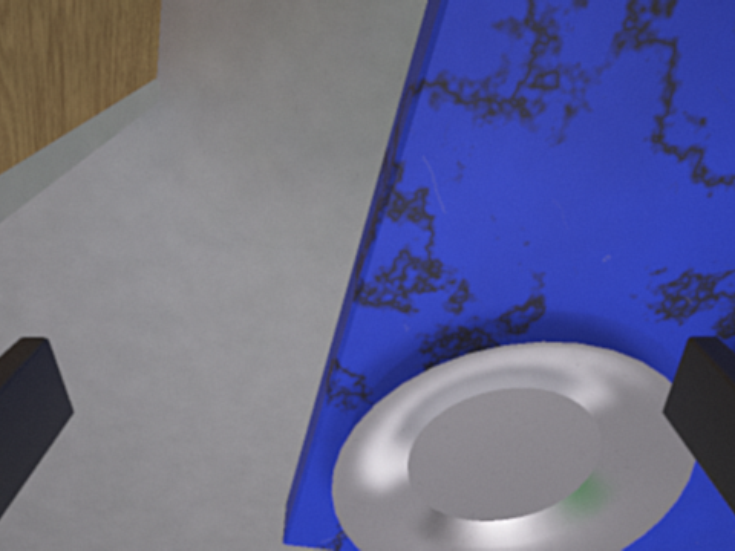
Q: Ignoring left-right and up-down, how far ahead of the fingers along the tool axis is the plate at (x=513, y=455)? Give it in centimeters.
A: 11.4 cm.
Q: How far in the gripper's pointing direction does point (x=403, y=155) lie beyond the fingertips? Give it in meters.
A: 0.111 m.
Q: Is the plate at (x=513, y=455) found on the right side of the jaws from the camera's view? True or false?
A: True.
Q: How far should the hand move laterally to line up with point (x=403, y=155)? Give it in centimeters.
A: Right by 1.3 cm.
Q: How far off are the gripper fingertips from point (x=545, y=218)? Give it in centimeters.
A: 13.4 cm.
